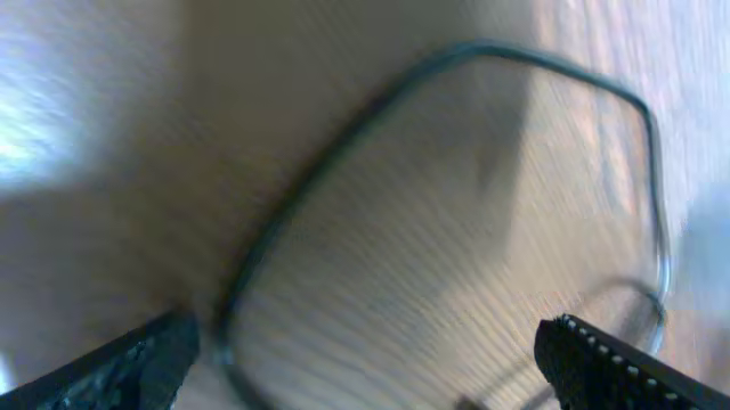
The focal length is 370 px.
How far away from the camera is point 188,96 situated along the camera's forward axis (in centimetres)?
8.5

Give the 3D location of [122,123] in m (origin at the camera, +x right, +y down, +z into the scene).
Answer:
(-0.054, -0.018, 0.080)

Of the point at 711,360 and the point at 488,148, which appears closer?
the point at 488,148

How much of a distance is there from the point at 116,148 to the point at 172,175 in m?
0.013

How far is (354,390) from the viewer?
137 mm

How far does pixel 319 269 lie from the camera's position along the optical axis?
11.5cm

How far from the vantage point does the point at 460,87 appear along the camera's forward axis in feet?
0.403

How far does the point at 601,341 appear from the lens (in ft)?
0.250

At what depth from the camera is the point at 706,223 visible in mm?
268

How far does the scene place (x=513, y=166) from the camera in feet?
0.481

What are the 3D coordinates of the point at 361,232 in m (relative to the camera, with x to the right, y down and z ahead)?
(-0.002, 0.009, 0.119)

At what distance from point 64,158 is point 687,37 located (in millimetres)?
259

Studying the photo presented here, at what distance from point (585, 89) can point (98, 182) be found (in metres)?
0.175

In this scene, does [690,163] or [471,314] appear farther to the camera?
[690,163]

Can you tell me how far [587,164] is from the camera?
0.564ft

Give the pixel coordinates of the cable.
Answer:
(341, 136)

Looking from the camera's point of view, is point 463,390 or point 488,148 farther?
point 463,390

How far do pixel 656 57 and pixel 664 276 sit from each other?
0.520 feet
